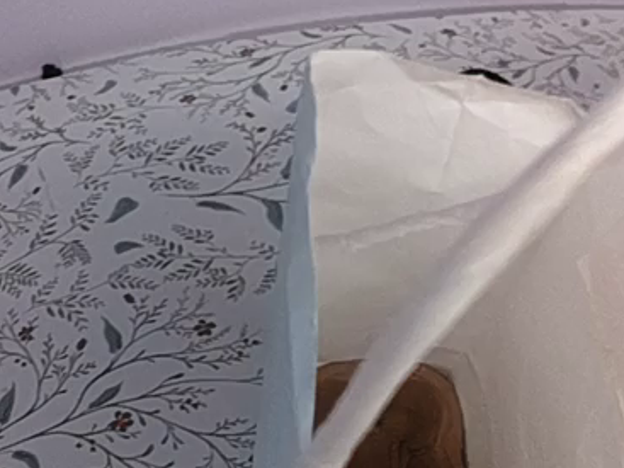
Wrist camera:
**Question:** How far does the camera sit from pixel x=184, y=313? In inches, please. Tell me briefly.
**Answer:** It's roughly 16.4in from the lens.

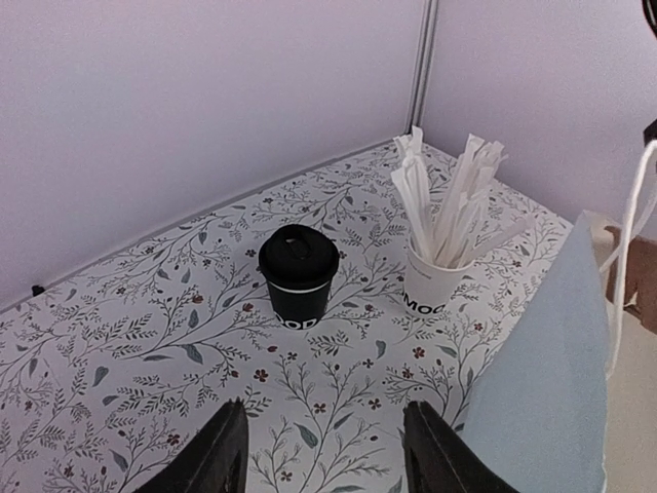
**Question:** How far does the camera sit from pixel x=155, y=466? In inches, please. Tell me briefly.
**Answer:** It's roughly 11.2in from the lens.

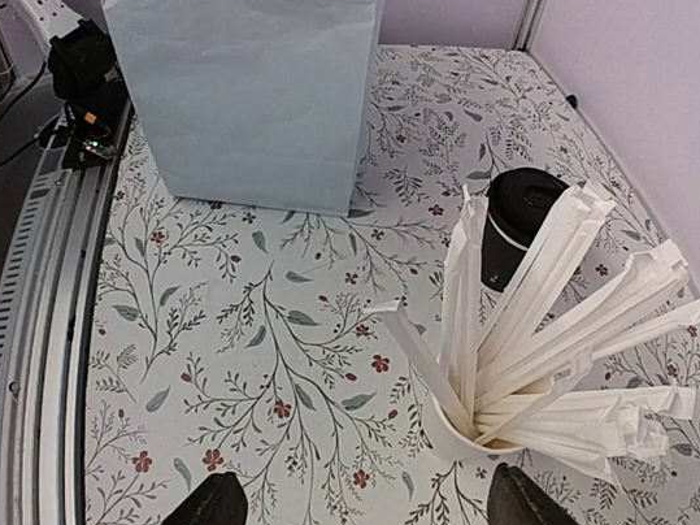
**Question:** How far does the camera sit from pixel x=155, y=216? In inches, please. Tell me briefly.
**Answer:** It's roughly 18.4in from the lens.

